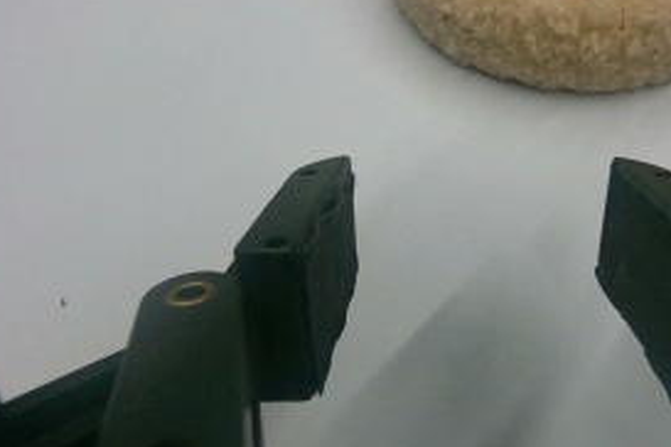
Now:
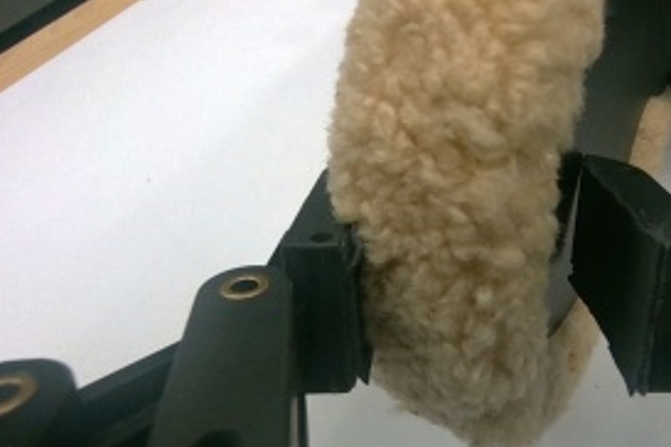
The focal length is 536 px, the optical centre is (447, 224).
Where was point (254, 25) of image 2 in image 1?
out of view
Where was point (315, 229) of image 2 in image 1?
on the gripper
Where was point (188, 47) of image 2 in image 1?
out of view
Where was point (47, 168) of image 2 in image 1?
out of view
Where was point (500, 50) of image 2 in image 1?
out of view
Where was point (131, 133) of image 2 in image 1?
out of view
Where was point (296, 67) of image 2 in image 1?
out of view
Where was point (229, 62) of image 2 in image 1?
out of view
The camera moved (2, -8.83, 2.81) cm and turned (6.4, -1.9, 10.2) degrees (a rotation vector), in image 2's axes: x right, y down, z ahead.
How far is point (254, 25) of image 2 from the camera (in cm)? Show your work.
Match in image 1: out of view, so can't triangulate
Depth by eye ≈ 30.4 cm
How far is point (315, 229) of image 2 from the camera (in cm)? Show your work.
Match in image 1: it moves with the camera, so can't triangulate
Depth by eye ≈ 8.5 cm
